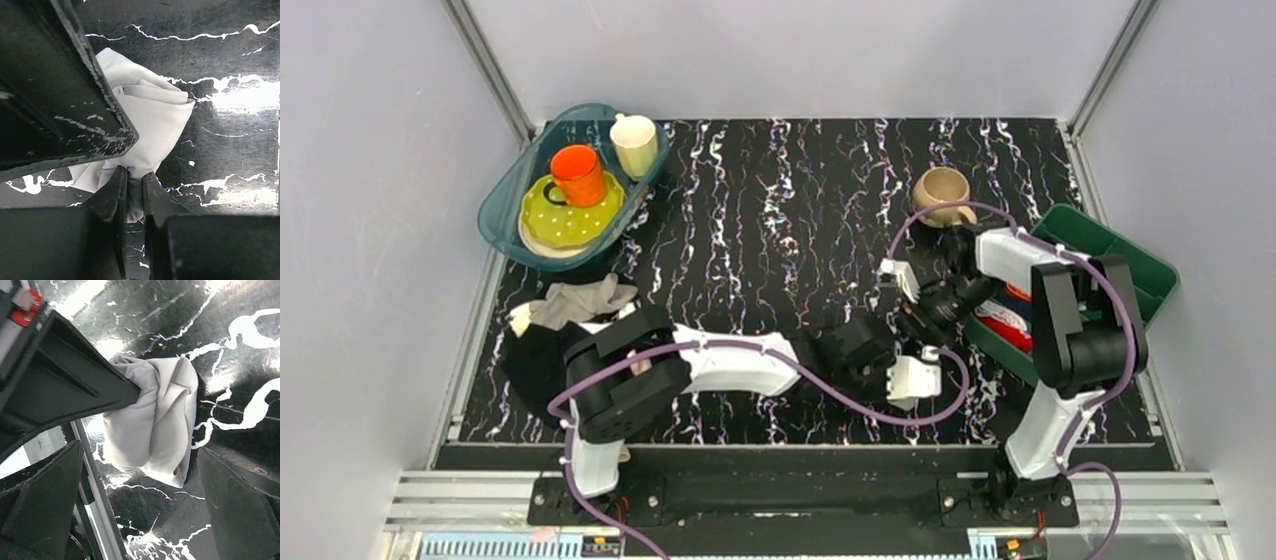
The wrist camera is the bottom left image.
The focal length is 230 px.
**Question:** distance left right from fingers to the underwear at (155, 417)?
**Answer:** Right by 14 mm.

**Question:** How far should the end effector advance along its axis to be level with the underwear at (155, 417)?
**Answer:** 36 mm.

